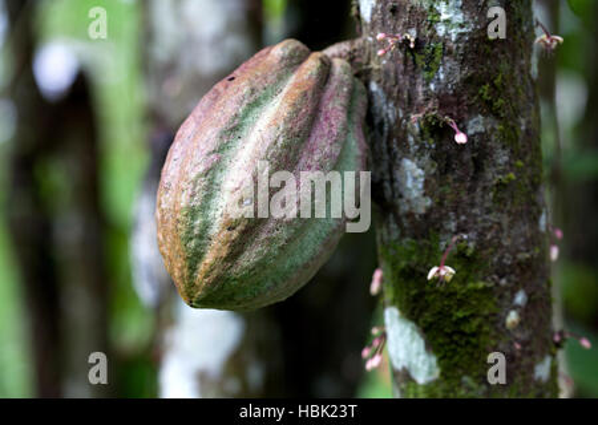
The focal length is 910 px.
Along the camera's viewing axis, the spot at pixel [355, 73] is fifty-seven centimetres out.
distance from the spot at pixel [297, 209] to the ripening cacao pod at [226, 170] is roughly five centimetres
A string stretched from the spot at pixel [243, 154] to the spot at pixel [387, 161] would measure nine centimetres.
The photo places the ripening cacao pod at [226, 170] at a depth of fifty-two centimetres.
